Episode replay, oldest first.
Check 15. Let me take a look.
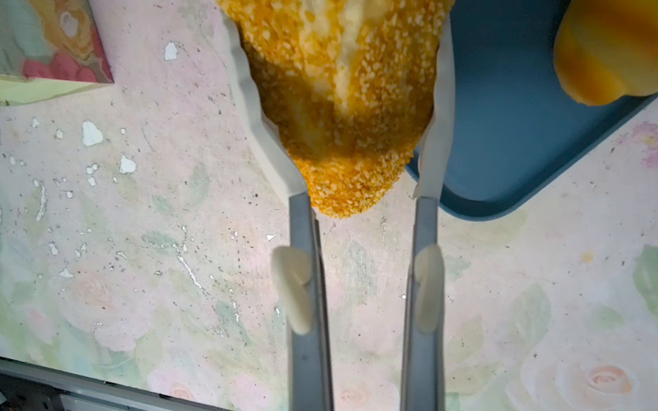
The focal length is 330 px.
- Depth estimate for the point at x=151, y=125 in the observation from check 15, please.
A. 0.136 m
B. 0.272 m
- B. 0.272 m
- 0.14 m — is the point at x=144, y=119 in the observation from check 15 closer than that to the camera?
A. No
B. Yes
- A. No
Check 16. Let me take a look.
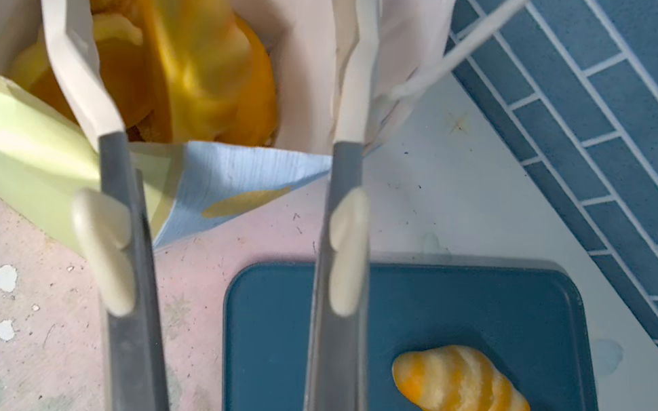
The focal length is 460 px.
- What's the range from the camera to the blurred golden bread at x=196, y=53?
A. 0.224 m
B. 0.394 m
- A. 0.224 m
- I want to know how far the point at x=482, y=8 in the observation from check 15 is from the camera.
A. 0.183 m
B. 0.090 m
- A. 0.183 m
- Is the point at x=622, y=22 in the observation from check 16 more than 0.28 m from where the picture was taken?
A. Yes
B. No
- A. Yes
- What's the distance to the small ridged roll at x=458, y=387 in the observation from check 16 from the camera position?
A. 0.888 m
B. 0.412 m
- B. 0.412 m
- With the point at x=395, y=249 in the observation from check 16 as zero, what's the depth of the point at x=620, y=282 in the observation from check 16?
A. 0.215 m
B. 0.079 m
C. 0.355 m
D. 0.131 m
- D. 0.131 m
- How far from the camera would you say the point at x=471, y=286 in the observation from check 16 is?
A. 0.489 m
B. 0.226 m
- A. 0.489 m
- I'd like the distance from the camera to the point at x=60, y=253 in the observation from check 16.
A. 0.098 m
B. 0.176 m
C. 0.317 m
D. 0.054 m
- C. 0.317 m
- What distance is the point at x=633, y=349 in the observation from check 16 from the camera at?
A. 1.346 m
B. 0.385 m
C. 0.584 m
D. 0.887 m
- C. 0.584 m
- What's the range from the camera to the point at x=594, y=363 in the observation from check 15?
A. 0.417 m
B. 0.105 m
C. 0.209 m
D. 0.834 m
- C. 0.209 m
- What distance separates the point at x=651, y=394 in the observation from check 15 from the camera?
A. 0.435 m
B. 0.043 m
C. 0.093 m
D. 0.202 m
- D. 0.202 m
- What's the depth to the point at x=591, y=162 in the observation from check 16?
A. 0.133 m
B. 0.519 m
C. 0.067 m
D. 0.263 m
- B. 0.519 m
